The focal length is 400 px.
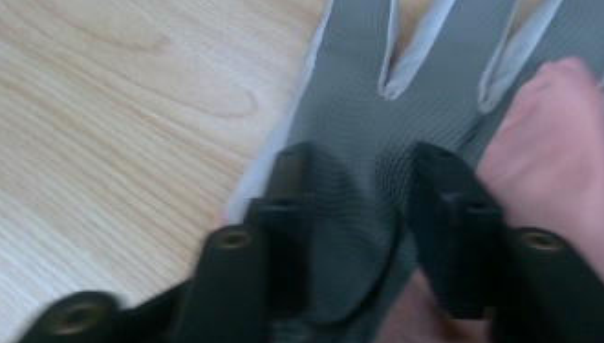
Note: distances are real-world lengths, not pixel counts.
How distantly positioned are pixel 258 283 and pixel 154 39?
0.381ft

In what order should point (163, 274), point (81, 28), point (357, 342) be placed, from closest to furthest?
1. point (357, 342)
2. point (163, 274)
3. point (81, 28)

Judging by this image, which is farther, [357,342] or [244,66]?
[244,66]

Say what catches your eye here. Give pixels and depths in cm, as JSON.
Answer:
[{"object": "grey-palmed glove", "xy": [449, 68], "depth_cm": 10.9}]

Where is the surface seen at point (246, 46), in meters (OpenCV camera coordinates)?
(-0.020, -0.045, 0.143)

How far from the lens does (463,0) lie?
0.119m

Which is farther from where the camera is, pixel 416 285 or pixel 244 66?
pixel 244 66

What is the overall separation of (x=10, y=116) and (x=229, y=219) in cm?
8.9

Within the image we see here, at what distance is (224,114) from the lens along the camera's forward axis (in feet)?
0.444

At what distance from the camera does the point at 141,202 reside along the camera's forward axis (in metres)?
0.127

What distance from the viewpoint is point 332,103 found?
0.102 meters

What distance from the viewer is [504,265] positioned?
66 millimetres

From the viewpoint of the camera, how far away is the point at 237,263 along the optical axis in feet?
0.213

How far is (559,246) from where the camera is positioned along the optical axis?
0.065 m

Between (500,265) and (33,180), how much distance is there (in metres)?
0.136

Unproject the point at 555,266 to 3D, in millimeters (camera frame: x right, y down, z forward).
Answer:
(40, 15, 60)

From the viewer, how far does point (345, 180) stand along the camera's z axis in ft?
0.333

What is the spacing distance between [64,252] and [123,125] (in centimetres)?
4.3
